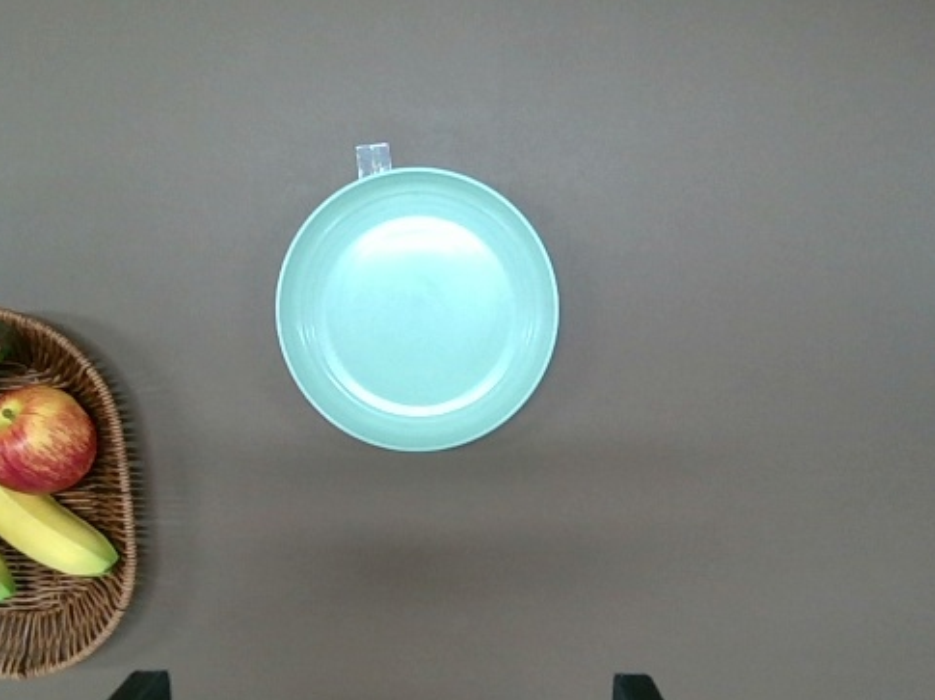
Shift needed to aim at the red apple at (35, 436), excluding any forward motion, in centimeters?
left: 26.1, up: 1.4
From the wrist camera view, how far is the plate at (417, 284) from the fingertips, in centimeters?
40.4
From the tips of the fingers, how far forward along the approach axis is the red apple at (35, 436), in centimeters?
33.2
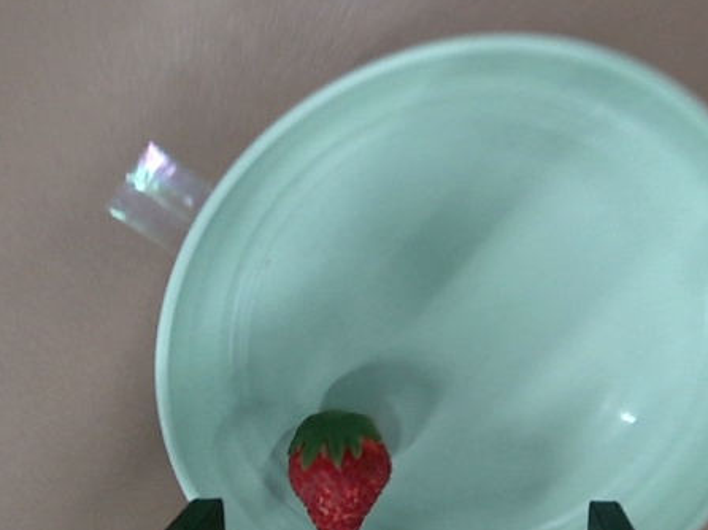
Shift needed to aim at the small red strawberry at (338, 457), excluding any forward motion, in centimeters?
left: 2.2, up: 0.9
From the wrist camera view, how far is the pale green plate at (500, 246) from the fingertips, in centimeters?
8.6
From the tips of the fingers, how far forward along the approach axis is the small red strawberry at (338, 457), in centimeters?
1.7
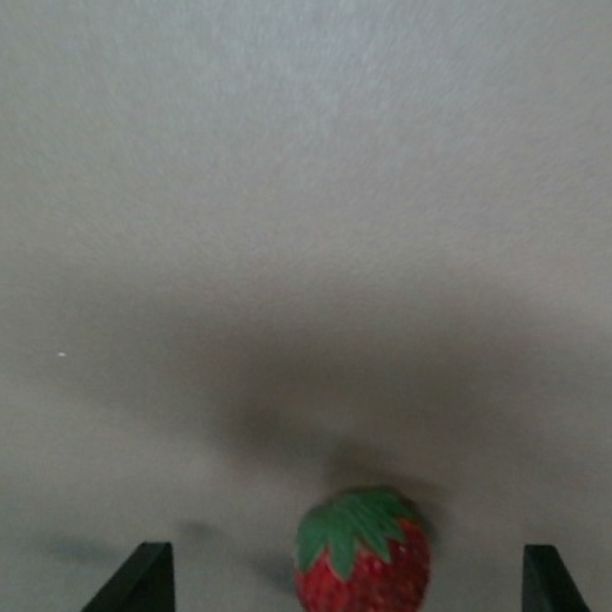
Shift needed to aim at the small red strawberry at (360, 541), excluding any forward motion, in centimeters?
right: 0.4, up: 1.3
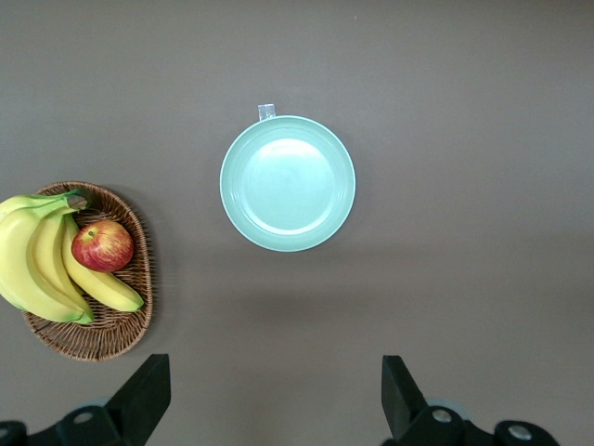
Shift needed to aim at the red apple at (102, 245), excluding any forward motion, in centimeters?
left: 26.3, up: 0.7
